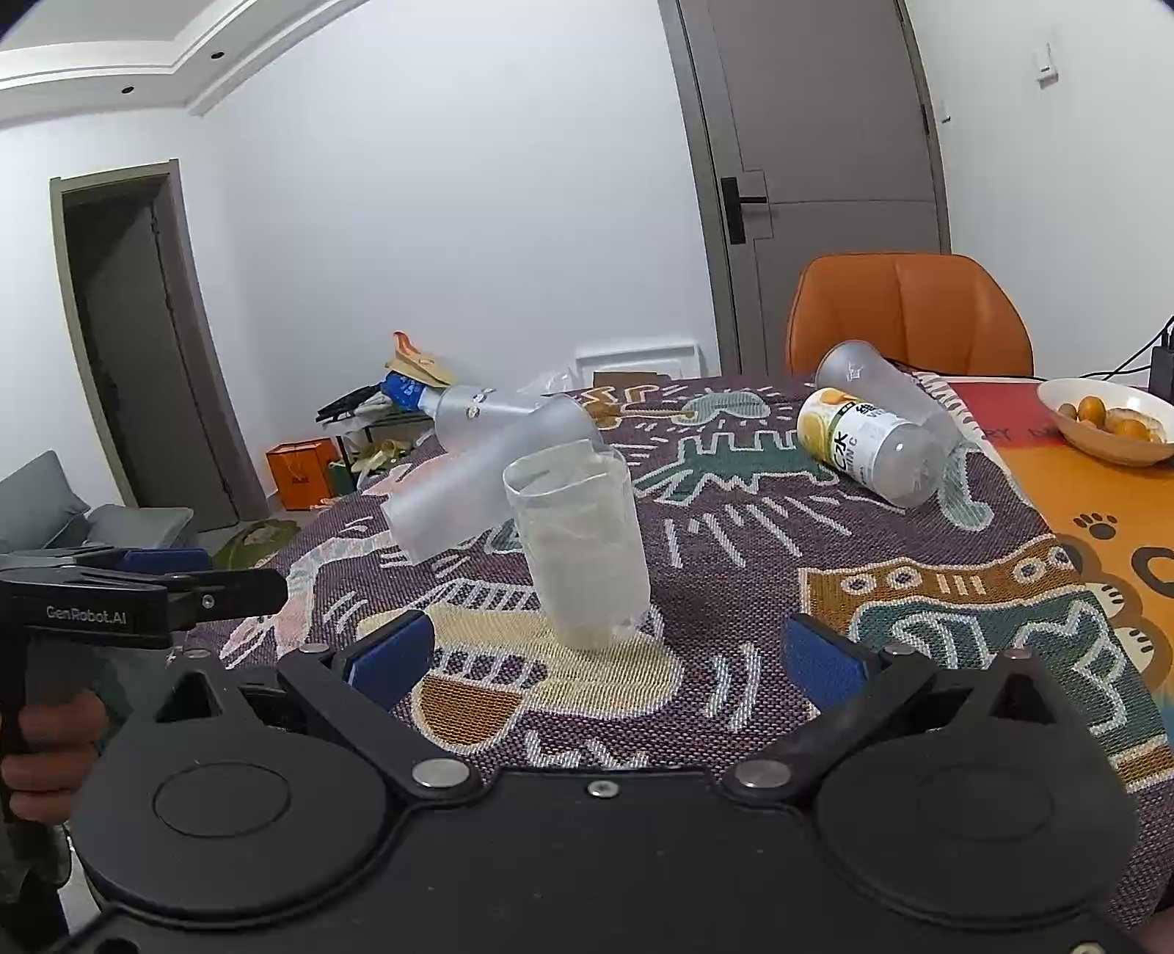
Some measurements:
Actual length of the frosted white cup seen at (572,501), please.
=> 11.3 cm.
Quick one: is the frosted white cup seen at (572,501) under 4 cm wide?
=> No.
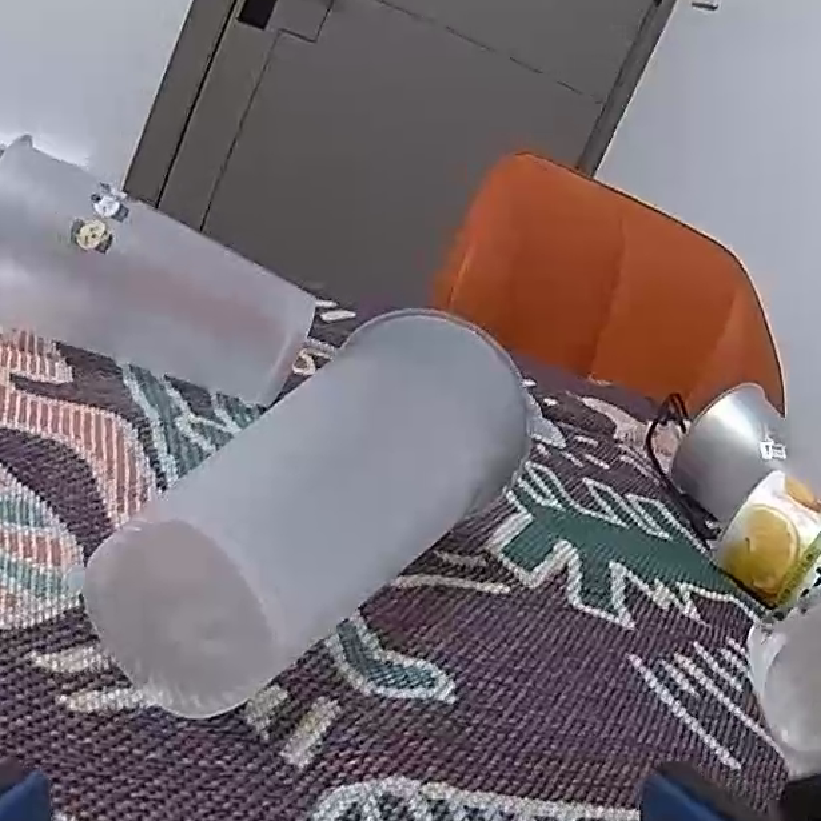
Quick one: is the frosted grey tumbler seen at (409,433) under 10 cm wide?
=> Yes.
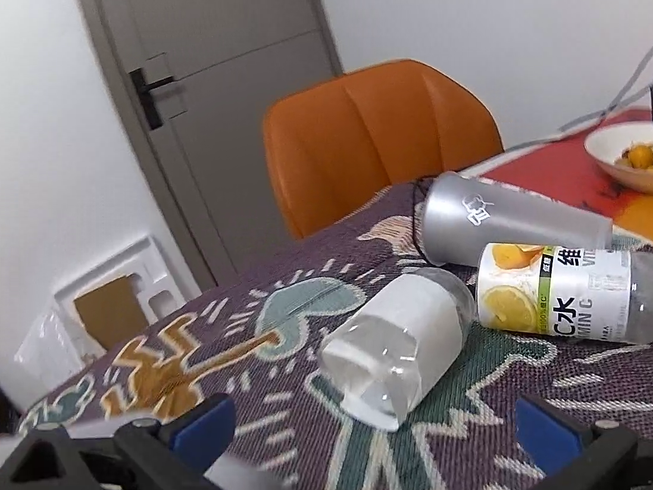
Quick one: is the frosted cup seen at (389,355) under 3 cm wide?
=> No.
